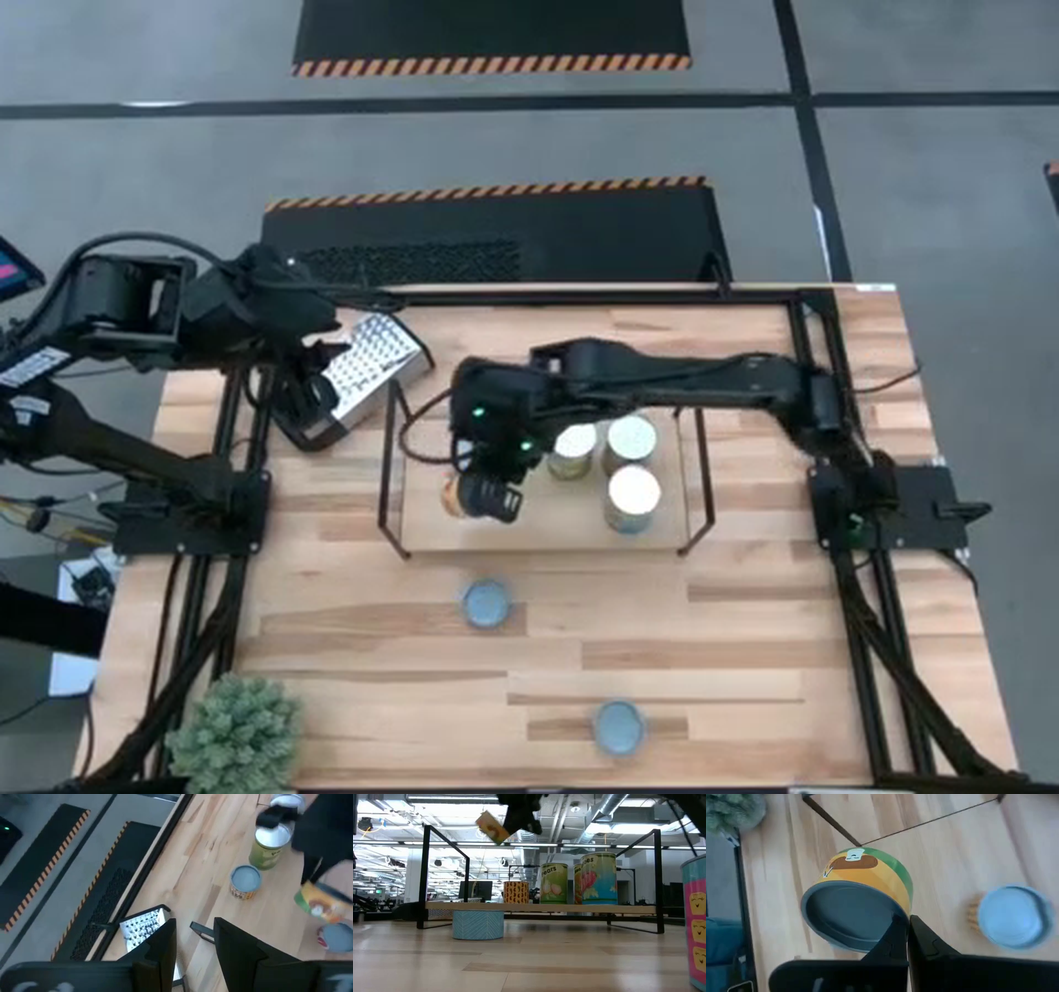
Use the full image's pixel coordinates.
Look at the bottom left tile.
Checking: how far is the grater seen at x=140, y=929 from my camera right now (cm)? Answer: 43.1 centimeters.
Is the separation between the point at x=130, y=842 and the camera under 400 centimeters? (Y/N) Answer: Y.
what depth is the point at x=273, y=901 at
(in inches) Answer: 16.1 inches.
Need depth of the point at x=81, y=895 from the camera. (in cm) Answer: 166.7 centimeters.
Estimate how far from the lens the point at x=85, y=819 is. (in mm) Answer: 2001 millimeters.
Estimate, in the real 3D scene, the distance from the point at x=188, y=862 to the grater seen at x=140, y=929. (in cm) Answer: 24.4 centimeters.
